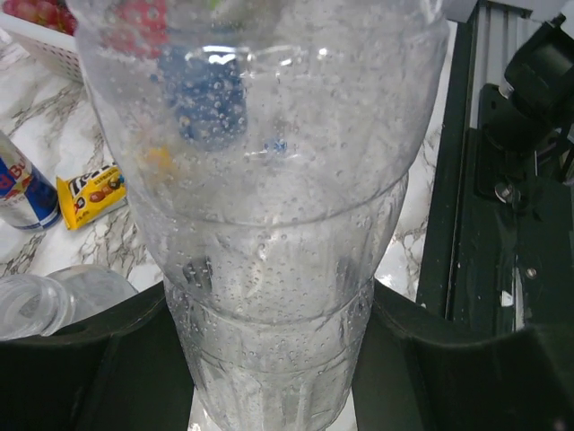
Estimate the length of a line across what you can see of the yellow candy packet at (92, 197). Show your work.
True span ≈ 4.4 cm
Endpoints: (86, 174), (98, 217)
Span in pixels = √((98 - 86)² + (217 - 174)²) = 45 px
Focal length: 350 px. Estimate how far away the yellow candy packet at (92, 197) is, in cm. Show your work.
Distance = focal length · true span / span in pixels = 350 · 4.4 / 45 = 34.2 cm
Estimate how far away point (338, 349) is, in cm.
8.3
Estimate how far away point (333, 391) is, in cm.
9.8
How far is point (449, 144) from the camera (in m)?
0.46
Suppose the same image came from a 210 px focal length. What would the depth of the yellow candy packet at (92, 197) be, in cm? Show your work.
Distance = focal length · true span / span in pixels = 210 · 4.4 / 45 = 20.5 cm
